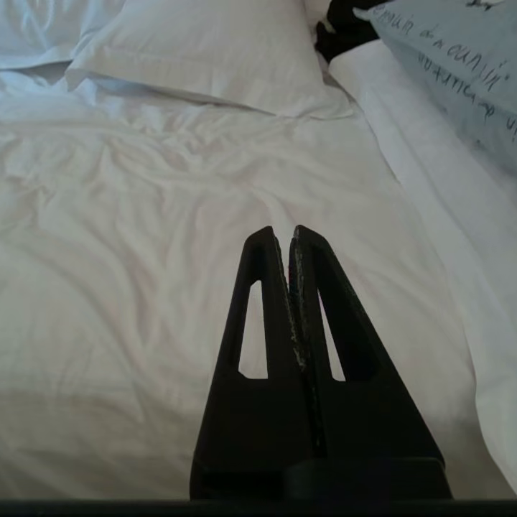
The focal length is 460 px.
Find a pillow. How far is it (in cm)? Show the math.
Pixel: (215, 49)
Opposite edges: (84, 45), (317, 59)
Apparent size = √((317 - 84)² + (59 - 45)²) = 233 px
Real size ≈ 40.1 cm
Distance = focal length · real size / apparent size = 460 · 40.1 / 233 = 79.2 cm
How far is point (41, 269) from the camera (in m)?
0.45
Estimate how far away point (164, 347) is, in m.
0.40
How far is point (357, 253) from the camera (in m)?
0.50
